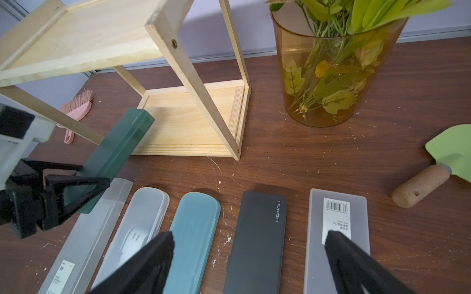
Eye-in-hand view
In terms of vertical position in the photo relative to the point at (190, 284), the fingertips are further up.
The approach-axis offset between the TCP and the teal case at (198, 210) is 146 mm.
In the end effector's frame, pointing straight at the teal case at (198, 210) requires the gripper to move down.
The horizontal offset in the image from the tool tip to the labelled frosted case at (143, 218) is 185 mm left.
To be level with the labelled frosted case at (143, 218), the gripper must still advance 155 mm.
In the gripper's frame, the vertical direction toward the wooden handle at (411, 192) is down.
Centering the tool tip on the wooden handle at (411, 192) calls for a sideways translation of 210 mm right.
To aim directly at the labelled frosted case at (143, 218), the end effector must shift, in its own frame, down.
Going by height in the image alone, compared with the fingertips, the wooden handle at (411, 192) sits higher.
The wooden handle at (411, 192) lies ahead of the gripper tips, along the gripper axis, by 99 mm.
